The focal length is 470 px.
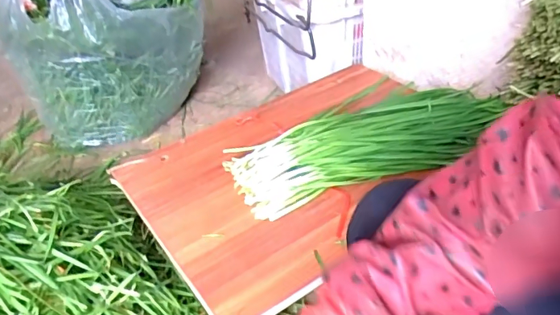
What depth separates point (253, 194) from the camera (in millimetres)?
658

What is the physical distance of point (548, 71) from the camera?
27.97 inches

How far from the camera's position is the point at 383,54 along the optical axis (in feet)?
3.28

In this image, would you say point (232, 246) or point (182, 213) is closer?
point (232, 246)

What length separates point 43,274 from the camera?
70.1 centimetres

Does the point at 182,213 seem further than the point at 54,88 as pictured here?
No

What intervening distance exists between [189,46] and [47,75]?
36.2 cm

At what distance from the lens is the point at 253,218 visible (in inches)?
25.92

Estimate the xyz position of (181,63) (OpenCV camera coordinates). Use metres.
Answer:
(-0.266, -0.253, 1.282)

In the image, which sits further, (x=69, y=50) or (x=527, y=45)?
(x=69, y=50)

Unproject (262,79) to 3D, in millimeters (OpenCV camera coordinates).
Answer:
(-54, -246, 1485)

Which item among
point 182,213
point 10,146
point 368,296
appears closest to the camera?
point 368,296

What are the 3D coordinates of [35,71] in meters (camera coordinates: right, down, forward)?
(-0.586, -0.207, 1.136)

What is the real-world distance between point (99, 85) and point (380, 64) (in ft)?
2.22

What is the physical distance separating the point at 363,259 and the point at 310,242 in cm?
27.2

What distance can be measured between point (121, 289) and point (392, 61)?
2.280 ft

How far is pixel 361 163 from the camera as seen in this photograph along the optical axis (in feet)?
2.24

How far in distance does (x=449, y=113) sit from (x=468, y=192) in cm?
45.6

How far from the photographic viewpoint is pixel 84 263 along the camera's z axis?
0.75m

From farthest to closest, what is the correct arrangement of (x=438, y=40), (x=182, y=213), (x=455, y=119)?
(x=438, y=40) > (x=455, y=119) > (x=182, y=213)

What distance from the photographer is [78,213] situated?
0.82m

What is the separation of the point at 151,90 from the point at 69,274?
0.63 metres

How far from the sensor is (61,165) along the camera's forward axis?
123.2 cm
